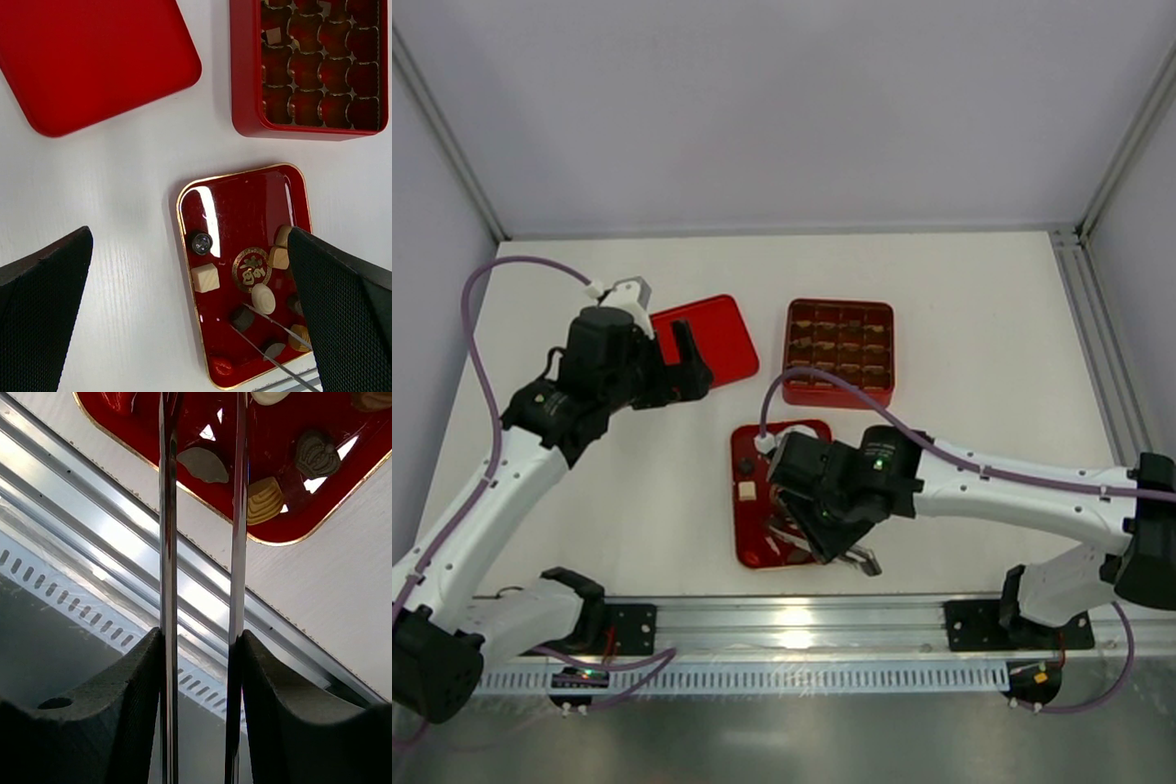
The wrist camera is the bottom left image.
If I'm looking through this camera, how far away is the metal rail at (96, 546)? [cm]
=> 27.3
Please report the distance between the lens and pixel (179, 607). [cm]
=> 29.3
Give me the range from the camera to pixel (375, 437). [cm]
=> 19.6
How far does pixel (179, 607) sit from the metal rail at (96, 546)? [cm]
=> 8.0
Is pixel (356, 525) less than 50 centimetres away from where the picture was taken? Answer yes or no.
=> yes
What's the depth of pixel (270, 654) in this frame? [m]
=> 0.110
